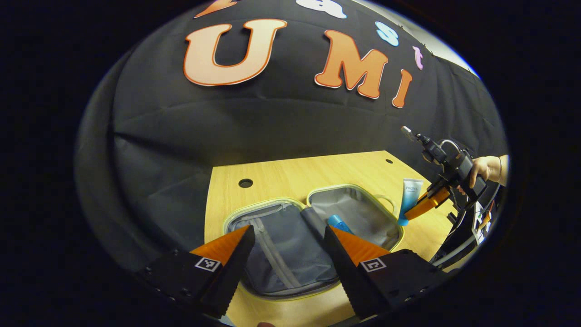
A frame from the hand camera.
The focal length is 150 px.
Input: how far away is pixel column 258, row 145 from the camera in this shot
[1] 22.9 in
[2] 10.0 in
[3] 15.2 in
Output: 1
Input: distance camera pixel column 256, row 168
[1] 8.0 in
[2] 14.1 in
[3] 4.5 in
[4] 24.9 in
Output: 4
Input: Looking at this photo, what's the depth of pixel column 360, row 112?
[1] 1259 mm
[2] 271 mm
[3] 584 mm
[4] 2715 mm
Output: 3
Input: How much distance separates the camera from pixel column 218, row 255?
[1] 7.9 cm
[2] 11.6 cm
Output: 1
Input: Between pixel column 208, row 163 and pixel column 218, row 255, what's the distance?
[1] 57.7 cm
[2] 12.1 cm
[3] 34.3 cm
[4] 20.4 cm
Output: 1
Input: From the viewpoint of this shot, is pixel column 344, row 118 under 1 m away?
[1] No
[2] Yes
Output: 2
